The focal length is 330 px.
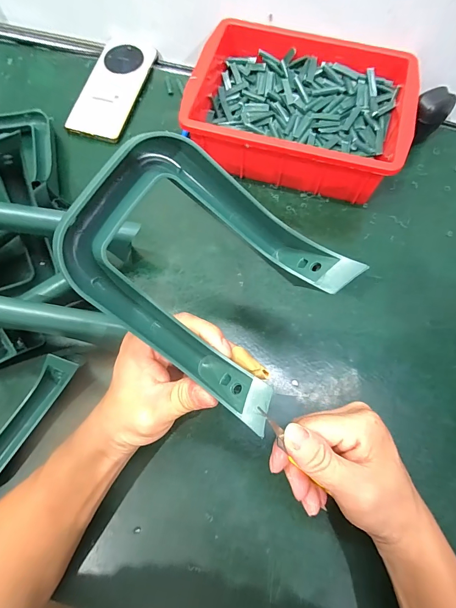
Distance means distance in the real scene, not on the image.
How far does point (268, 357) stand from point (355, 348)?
9.2 centimetres

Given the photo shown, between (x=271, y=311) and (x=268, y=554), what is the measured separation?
0.222 m

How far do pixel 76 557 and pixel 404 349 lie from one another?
35.9 centimetres

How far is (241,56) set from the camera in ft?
1.433

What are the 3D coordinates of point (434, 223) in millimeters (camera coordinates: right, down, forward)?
(246, -96, 398)

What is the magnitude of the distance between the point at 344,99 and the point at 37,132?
0.388 metres

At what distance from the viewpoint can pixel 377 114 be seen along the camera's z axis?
40.1 cm

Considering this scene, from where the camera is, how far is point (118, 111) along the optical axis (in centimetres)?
45.0

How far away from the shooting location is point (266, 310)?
0.366 meters

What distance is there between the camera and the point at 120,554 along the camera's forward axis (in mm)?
286

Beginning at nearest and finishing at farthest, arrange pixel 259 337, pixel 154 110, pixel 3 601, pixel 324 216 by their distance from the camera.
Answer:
pixel 3 601 < pixel 259 337 < pixel 324 216 < pixel 154 110

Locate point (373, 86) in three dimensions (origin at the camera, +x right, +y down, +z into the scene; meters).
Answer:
(0.180, -0.268, 0.411)

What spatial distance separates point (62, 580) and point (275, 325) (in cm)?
28.9

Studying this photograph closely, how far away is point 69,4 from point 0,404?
530mm

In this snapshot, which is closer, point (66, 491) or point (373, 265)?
point (66, 491)

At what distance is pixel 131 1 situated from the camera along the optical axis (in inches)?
17.24

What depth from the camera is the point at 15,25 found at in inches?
19.93

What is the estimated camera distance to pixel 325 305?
14.40 inches

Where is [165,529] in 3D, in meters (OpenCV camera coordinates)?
(-0.055, 0.198, 0.294)

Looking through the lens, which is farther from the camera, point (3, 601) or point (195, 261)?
point (195, 261)

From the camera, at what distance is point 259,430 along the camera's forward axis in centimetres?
19.8

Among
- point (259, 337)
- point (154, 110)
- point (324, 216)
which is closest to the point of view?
point (259, 337)

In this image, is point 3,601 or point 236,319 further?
point 236,319
